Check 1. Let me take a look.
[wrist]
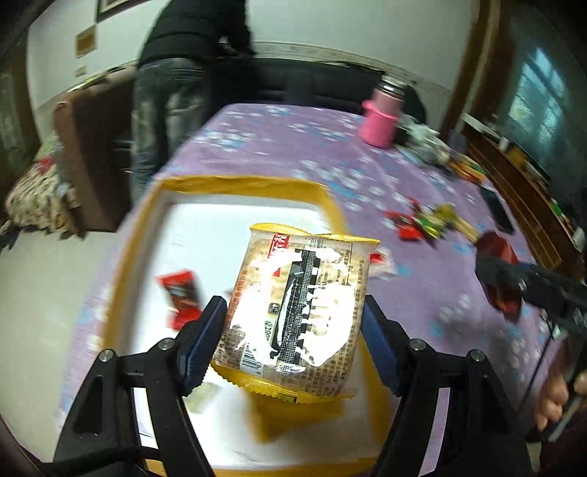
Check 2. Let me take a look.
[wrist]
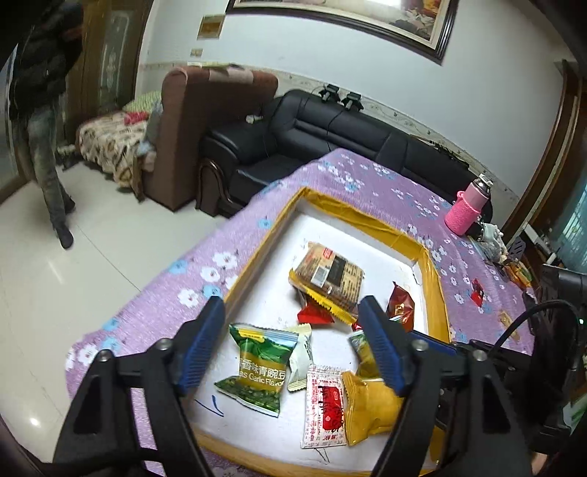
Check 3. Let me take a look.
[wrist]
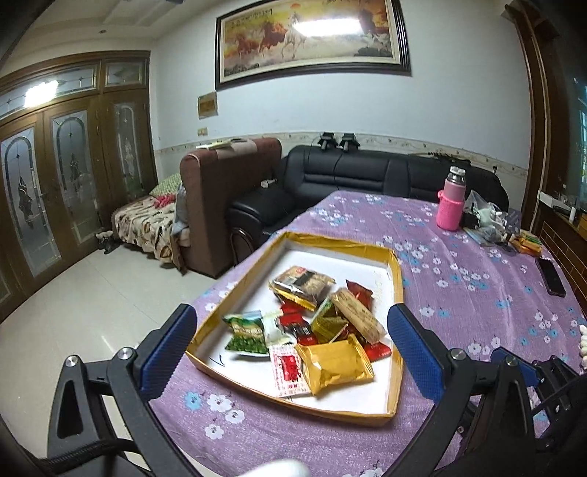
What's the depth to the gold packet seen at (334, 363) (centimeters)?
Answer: about 20.9 cm
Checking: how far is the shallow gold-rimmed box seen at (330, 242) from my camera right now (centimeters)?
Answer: about 43.6 cm
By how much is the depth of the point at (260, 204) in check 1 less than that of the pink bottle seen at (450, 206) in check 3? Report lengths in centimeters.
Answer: 21.3 cm
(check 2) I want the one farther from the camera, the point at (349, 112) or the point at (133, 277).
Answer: the point at (349, 112)
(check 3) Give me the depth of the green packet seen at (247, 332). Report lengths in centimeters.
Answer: about 25.2 cm
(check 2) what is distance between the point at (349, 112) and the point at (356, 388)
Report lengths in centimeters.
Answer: about 160.3 cm
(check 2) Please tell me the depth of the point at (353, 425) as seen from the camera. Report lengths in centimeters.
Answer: about 12.4 cm
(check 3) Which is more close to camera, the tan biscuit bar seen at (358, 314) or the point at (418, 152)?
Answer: the tan biscuit bar seen at (358, 314)
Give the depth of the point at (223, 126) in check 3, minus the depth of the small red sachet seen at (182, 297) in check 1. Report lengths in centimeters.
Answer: 190.3 cm
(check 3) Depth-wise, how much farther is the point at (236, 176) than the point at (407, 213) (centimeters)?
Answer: about 81.3 cm
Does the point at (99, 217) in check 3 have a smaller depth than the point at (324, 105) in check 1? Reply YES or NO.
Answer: NO
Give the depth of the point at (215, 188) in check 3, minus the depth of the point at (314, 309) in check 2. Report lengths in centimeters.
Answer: 113.3 cm
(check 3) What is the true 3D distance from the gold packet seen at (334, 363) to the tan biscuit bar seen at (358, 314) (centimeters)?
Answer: about 7.4 cm
